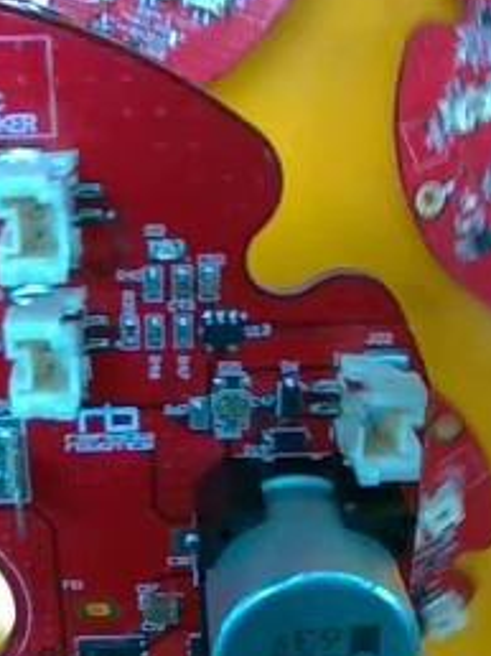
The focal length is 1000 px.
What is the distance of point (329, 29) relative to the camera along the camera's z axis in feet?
0.689

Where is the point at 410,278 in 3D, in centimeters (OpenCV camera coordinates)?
(3.6, -1.1, 22.7)

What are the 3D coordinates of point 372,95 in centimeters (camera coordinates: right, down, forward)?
(2.6, -4.8, 21.5)

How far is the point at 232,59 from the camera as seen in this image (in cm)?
19.6

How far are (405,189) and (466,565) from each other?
96 millimetres

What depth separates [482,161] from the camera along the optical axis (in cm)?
20.8

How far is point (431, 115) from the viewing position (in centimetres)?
20.5

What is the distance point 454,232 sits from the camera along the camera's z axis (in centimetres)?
21.2

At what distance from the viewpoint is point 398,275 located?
8.94 inches

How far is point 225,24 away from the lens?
19.5 centimetres

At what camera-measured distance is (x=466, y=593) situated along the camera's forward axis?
24.3 centimetres

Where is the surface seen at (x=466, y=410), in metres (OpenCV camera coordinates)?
(0.051, 0.020, 0.239)

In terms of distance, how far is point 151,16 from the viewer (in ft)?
0.638
